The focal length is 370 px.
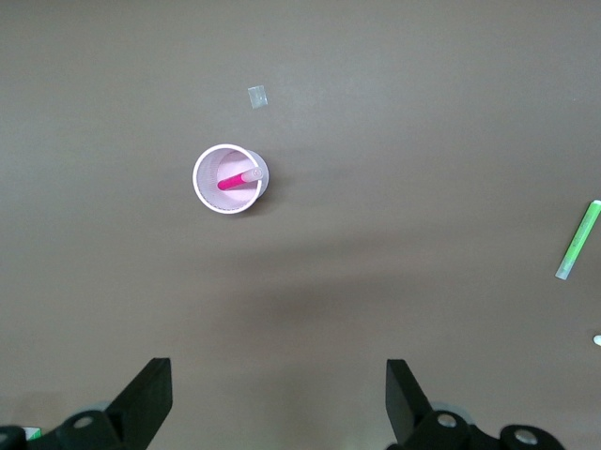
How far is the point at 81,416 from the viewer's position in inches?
4.11

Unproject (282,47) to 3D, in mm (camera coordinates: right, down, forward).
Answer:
(-31, -267, 531)

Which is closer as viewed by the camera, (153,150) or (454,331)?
(153,150)

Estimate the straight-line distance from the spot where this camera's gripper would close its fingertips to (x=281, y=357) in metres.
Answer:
0.486

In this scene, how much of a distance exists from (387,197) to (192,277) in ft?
1.119

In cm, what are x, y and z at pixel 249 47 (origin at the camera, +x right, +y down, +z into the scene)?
(-8.0, -26.8, 53.3)

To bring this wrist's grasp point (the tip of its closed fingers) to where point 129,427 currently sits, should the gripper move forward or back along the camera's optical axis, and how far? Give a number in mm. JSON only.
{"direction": "back", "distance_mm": 49}

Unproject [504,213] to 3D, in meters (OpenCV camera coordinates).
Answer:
(0.314, -0.025, 0.563)

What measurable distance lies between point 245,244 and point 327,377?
27.1 cm

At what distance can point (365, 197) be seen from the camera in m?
0.567

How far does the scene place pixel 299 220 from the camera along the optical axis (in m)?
0.578

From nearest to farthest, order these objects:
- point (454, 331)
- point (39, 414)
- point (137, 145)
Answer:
1. point (137, 145)
2. point (454, 331)
3. point (39, 414)

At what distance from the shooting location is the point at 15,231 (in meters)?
0.598

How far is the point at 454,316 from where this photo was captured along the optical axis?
1.961 ft

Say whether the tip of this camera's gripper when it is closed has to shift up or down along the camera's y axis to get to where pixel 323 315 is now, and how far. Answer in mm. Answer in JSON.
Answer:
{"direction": "down", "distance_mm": 82}

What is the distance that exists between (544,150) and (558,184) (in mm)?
57

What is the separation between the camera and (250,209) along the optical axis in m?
0.578

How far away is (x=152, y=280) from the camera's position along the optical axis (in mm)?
606

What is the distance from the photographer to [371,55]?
52.8 centimetres

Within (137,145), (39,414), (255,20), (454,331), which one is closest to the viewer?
(255,20)

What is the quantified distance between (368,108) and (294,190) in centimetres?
16.6

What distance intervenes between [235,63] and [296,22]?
106mm

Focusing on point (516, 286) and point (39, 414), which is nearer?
point (516, 286)

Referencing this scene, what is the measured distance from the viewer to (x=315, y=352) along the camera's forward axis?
2.030ft

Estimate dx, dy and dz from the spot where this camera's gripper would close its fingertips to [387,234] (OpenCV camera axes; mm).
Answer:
(143, -53, 412)

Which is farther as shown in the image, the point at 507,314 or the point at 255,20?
the point at 507,314

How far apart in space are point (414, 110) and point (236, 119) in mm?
268
